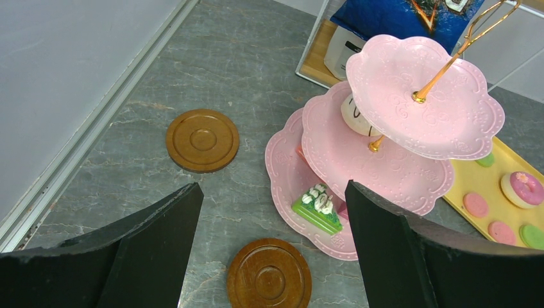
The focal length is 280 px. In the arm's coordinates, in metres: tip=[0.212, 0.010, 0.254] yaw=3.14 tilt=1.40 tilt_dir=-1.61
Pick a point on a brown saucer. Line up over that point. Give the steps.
Brown saucer: at (270, 275)
Going straight down, the gripper lands at: (235, 260)
Error right in the image ≈ 0.046 m
Error up in the image ≈ -0.018 m
Image right, in the arm's axes = (cos(yaw), sin(yaw)) = (cos(3.14), sin(3.14)) = (-1.000, 0.002)
Image up, in the arm's axes = (-sin(yaw), cos(yaw)) = (-0.002, -1.000)
Move = error right × image right + error up × image up = 0.046 × (-1.000, 0.002) + (-0.018) × (-0.002, -1.000) = (-0.046, 0.018) m
Target = tip + move = (0.212, 0.010) + (-0.046, 0.018) = (0.166, 0.028) m
Length of the move = √((-0.046)² + 0.018²) = 0.049 m
Lined up before the move (within 0.02 m)? 0.049 ≥ 0.02, so no
